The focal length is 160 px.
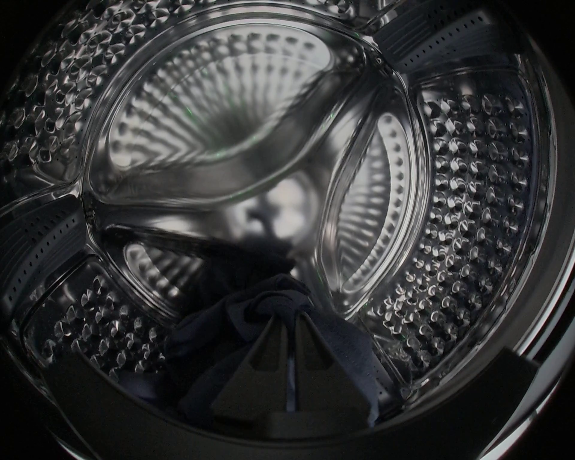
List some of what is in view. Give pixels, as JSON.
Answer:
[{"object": "drum", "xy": [467, 179]}, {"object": "navy garment", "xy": [240, 322]}]

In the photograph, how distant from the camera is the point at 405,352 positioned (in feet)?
0.659

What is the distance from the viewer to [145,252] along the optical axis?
151 millimetres

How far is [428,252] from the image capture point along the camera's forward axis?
0.243m
